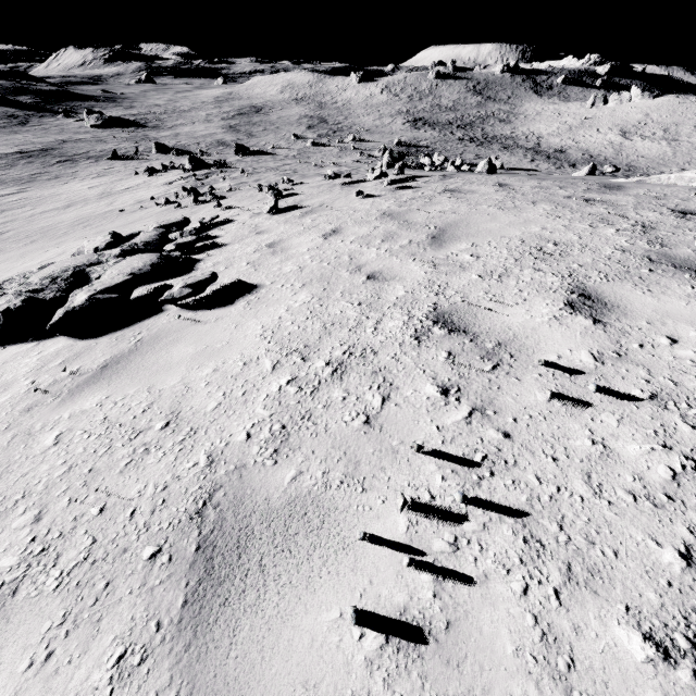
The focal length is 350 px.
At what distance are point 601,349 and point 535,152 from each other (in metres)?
55.5

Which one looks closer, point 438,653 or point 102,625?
point 438,653

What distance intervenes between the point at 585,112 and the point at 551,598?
89999 millimetres

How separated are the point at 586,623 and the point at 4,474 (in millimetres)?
3271

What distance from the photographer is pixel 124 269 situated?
5719 millimetres

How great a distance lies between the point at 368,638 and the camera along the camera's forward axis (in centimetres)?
119

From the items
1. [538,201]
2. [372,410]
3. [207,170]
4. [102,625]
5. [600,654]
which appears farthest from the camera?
[207,170]

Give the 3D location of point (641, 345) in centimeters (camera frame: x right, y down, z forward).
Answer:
(185, -2, 220)

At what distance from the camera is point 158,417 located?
2.52 m

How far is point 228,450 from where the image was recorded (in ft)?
6.84

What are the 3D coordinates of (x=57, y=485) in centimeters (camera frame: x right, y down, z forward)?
(-178, 84, 213)

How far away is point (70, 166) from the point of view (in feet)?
119

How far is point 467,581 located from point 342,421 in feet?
3.41

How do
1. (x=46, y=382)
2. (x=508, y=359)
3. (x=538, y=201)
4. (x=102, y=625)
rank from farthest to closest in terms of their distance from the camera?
1. (x=538, y=201)
2. (x=46, y=382)
3. (x=508, y=359)
4. (x=102, y=625)

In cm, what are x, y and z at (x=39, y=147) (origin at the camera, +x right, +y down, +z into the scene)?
(-4061, -2643, 4584)

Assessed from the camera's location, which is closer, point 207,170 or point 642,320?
point 642,320

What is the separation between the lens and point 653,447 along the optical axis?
5.19ft

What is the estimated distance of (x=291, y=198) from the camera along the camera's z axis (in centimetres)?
1028

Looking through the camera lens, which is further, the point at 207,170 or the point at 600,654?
the point at 207,170

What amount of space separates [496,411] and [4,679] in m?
2.37

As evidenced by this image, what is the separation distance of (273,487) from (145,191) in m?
25.7

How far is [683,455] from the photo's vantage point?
1533 mm

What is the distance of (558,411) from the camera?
184 cm
